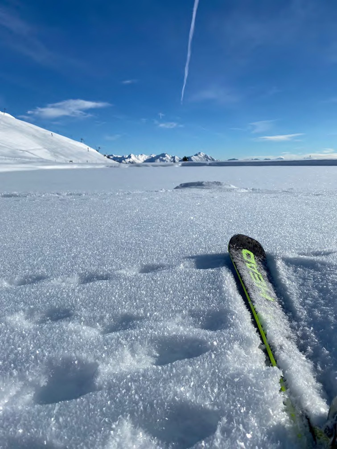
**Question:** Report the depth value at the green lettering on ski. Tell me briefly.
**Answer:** Looks like 93.2 cm.

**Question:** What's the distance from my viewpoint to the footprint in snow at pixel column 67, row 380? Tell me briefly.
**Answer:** 61.9 cm.

